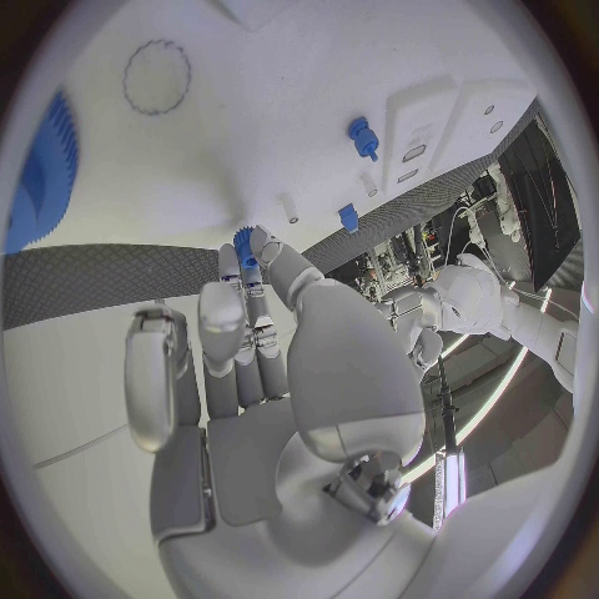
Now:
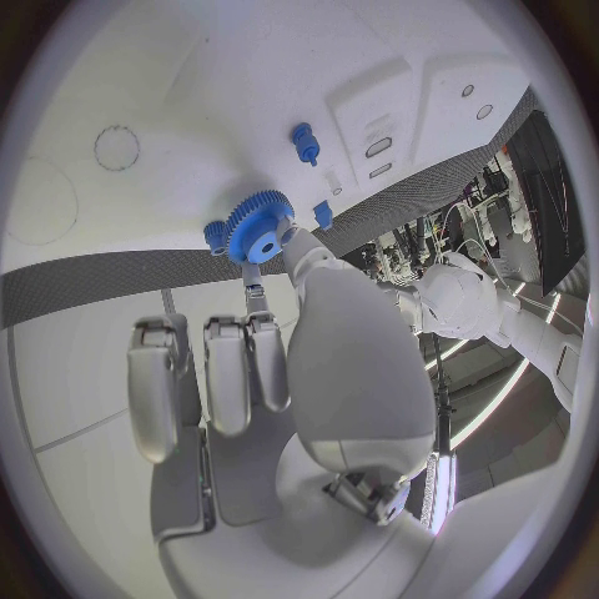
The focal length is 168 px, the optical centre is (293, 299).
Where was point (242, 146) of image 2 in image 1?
[304, 125]
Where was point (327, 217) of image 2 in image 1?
[353, 220]
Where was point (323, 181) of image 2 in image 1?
[358, 182]
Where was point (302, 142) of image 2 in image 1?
[362, 137]
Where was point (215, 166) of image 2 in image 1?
[269, 142]
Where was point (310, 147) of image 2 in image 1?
[370, 142]
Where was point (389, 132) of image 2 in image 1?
[427, 140]
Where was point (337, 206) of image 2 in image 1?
[361, 209]
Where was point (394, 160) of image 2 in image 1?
[421, 167]
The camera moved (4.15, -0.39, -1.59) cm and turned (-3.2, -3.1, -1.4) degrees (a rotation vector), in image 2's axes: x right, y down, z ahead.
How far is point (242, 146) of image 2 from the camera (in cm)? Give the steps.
Match in image 1: (304, 125)
Lens distortion: too large to triangulate
Depth by eye ~ 8.2 cm
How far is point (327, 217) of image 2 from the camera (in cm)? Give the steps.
Match in image 1: (353, 220)
Lens distortion: too large to triangulate
Depth by eye ~ 18.4 cm
